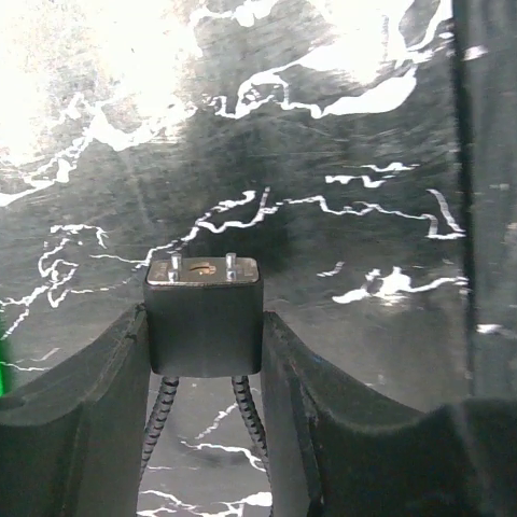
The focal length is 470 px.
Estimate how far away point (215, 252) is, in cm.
16.5
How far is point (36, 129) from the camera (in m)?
0.154
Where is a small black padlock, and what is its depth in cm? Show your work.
Position in the image: (203, 312)
Edge pixels: (203, 257), (203, 377)
Size in the image = 377 − 257 = 120 px
Actual size ≈ 3.5 cm
Distance = focal length × actual size ÷ size in the image = 470 × 3.5 ÷ 120 = 13.7 cm
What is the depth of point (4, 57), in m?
0.146
